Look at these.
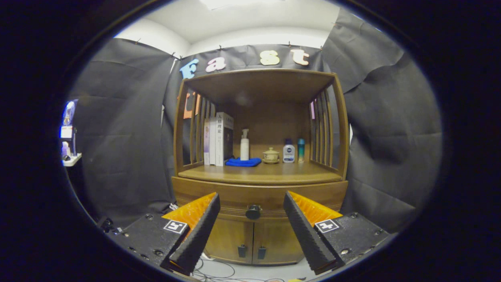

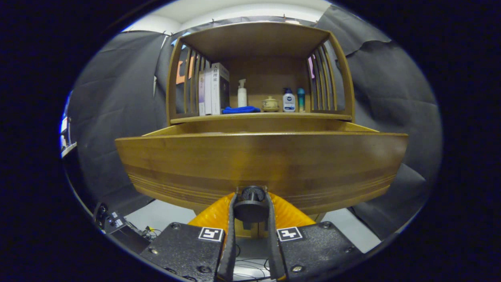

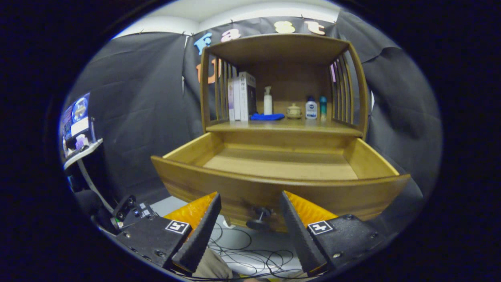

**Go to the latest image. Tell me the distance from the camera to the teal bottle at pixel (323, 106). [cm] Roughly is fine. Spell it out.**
Fifty-seven centimetres.

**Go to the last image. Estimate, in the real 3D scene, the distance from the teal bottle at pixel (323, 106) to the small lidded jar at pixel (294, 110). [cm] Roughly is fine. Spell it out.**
Seventeen centimetres.

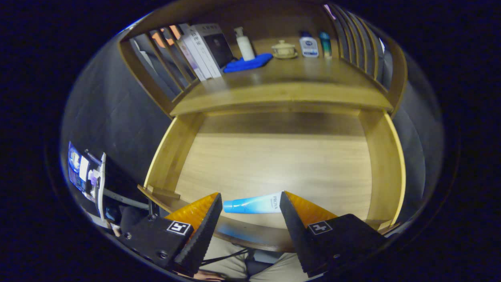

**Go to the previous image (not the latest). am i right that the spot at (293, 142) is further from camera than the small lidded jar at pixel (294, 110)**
No.

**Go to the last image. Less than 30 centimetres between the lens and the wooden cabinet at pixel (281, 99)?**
Yes.

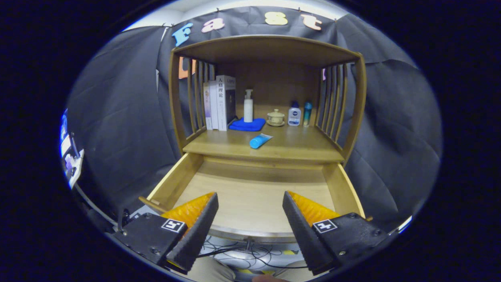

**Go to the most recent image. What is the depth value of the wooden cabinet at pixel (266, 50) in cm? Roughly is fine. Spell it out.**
Thirty-three centimetres.

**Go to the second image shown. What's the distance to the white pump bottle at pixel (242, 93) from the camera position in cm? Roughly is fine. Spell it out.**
Fifty-seven centimetres.

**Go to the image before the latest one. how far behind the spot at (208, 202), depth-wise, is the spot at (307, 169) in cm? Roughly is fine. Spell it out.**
Twelve centimetres.

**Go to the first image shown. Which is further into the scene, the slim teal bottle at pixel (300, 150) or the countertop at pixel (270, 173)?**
The slim teal bottle.

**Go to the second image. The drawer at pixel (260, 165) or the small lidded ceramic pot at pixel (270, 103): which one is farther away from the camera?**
The small lidded ceramic pot.

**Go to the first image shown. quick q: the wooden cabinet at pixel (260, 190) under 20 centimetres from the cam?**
No.

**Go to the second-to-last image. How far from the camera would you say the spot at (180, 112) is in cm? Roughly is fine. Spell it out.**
Twenty-nine centimetres.

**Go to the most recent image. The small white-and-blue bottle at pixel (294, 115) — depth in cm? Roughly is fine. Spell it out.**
Fifty-seven centimetres.

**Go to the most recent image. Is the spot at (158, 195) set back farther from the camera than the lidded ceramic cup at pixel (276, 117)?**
No.

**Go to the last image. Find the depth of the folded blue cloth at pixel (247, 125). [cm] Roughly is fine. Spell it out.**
Fifty-four centimetres.

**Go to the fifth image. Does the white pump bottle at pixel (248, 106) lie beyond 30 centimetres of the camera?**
Yes.

